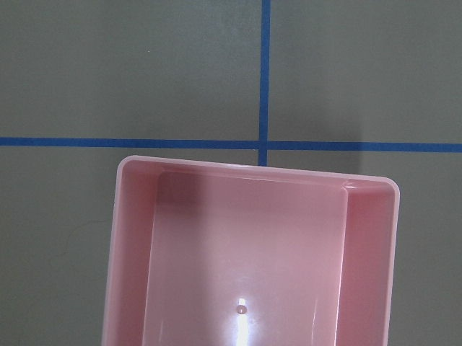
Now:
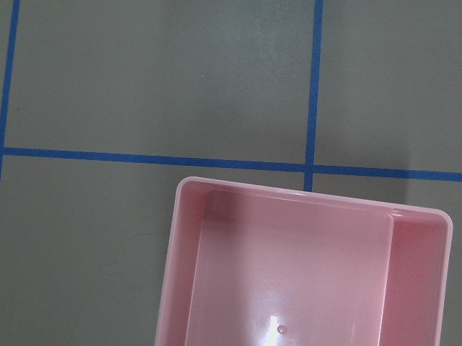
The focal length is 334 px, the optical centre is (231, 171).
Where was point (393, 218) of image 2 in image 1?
[347, 190]
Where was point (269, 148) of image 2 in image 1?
[222, 126]
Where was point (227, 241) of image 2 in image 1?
[182, 224]
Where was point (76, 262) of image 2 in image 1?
[23, 255]
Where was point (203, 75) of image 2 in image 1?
[148, 51]
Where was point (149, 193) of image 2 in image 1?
[98, 178]
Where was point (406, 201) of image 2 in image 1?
[358, 172]
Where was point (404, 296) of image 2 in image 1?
[359, 267]
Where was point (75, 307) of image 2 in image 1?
[25, 303]
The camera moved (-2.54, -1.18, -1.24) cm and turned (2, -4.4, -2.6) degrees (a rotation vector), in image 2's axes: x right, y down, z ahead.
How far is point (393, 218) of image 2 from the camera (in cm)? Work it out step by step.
In image 1: (347, 190)
Lens distortion: small
Without the rotation = (347, 190) rotated by (-2, 4.4, 2.6) degrees = (376, 209)
Shift in x = 376 - 393 = -17 px
Pixels from centre = 376 - 231 = 145 px
Depth = (focal length * move right - pixels from centre * move ahead) / shift = (334 * (-2.54) - 145 * (-1.24)) / (-17) = (-848.36 - (-179.8)) / (-17) = -668.56 / (-17) = 39.3 cm
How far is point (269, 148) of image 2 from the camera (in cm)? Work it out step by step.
In image 1: (222, 126)
Lens distortion: small
Without the rotation = (222, 126) rotated by (-2, 4.4, 2.6) degrees = (249, 138)
Shift in x = 249 - 269 = -20 px
Pixels from centre = 249 - 231 = 18 px
Depth = (focal length * move right - pixels from centre * move ahead) / shift = (334 * (-2.54) - 18 * (-1.24)) / (-20) = (-848.36 - (-22.32)) / (-20) = -826.04 / (-20) = 41.3 cm
